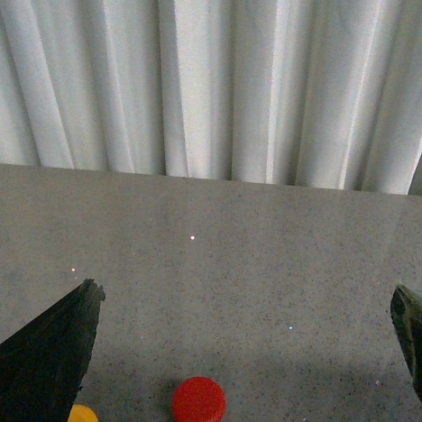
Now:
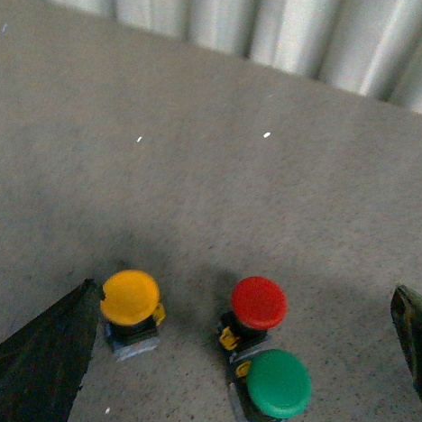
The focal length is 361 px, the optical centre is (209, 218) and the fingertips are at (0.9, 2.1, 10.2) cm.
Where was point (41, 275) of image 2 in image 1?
out of view
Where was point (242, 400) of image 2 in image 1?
out of view
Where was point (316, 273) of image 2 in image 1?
[260, 357]
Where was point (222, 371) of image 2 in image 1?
out of view
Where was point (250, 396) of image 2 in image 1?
out of view
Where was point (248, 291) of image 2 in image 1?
[186, 394]
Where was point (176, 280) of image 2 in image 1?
[125, 404]
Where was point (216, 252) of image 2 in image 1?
[161, 363]
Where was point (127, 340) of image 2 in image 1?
out of view
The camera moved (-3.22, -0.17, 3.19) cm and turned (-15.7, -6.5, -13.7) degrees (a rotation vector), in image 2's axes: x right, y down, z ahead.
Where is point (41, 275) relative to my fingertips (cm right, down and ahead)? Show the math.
In image 1: out of view, so can't triangulate
Estimated depth ≈ 30.9 cm
Right of the camera ≈ -14.5 cm
Down from the camera ≈ 5.0 cm
Offset = (right, down, depth) - fingertips = (-14.5, 5.0, 30.9) - (0.9, 2.1, 10.2) = (-15.4, 2.9, 20.7) cm
Is that point where the fingertips would close? no
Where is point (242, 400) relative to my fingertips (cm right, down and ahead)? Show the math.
In image 1: out of view, so can't triangulate
Estimated depth ≈ 23.1 cm
Right of the camera ≈ 2.1 cm
Down from the camera ≈ 11.8 cm
Offset = (right, down, depth) - fingertips = (2.1, 11.8, 23.1) - (0.9, 2.1, 10.2) = (1.2, 9.7, 12.9) cm
Is that point where the fingertips would close? no
